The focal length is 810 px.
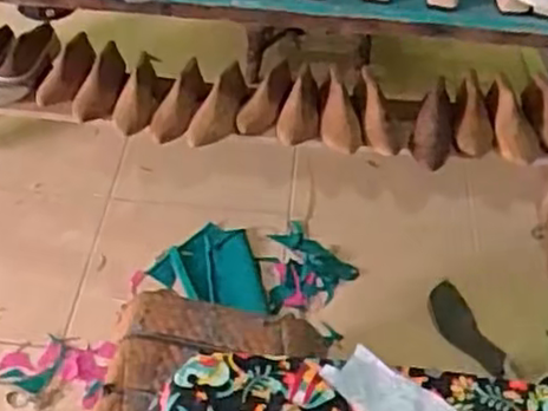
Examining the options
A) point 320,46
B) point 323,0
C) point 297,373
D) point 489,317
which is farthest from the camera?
point 320,46

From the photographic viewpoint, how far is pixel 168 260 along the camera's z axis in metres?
1.655

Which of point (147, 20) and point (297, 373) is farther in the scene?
point (147, 20)

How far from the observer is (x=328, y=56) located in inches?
79.56

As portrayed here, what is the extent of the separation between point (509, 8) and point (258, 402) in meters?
0.813

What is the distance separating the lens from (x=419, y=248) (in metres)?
1.700

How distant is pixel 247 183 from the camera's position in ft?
5.890

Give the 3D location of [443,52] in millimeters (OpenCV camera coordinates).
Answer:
(399, -360, 1908)

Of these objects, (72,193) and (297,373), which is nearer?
(297,373)

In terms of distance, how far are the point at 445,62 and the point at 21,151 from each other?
3.319ft

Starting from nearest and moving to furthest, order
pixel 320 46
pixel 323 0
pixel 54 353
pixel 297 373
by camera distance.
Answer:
pixel 297 373 → pixel 323 0 → pixel 54 353 → pixel 320 46

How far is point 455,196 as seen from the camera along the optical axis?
5.670 ft

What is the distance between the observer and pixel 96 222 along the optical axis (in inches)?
66.00

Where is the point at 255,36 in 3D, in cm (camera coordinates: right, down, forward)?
(-4.6, -42.5, 202.4)

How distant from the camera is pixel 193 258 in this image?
167.0 centimetres

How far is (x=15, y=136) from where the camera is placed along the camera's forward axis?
74.05 inches

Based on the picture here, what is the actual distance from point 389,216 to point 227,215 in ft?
1.155

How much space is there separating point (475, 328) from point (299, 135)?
0.506 m

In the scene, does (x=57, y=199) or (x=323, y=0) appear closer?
(x=323, y=0)

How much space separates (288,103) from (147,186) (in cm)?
42.8

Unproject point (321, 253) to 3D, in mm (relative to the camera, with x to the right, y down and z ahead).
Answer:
(97, 97, 1640)

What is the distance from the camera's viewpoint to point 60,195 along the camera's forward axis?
1.714 metres

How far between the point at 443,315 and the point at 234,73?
25.30 inches
